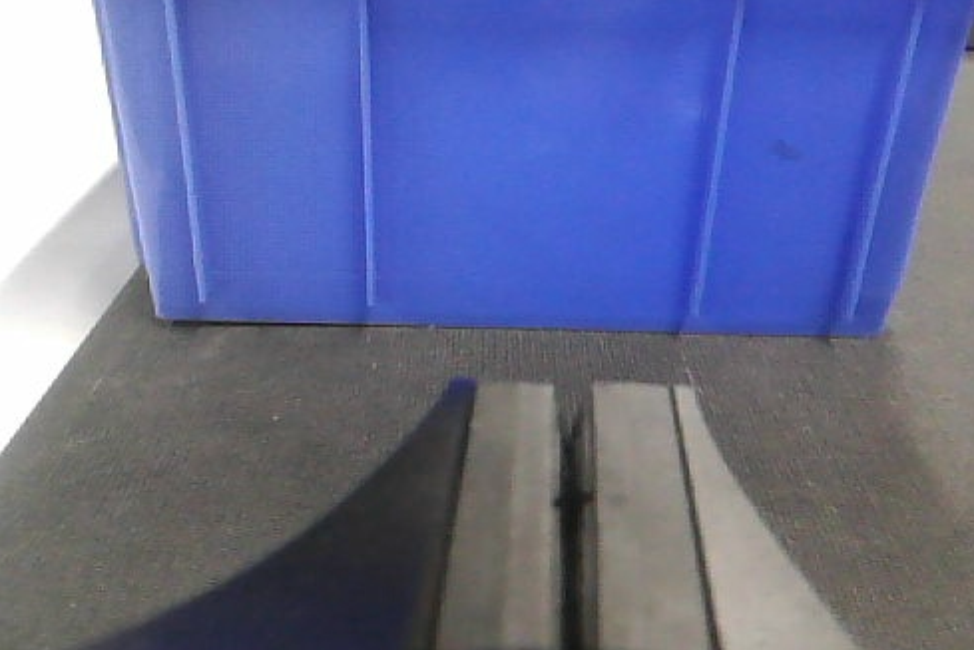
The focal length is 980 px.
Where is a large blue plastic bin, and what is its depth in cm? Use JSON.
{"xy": [437, 78], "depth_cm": 37.0}
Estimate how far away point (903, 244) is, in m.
0.42
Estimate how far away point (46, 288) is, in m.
0.46
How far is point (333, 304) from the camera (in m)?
0.41
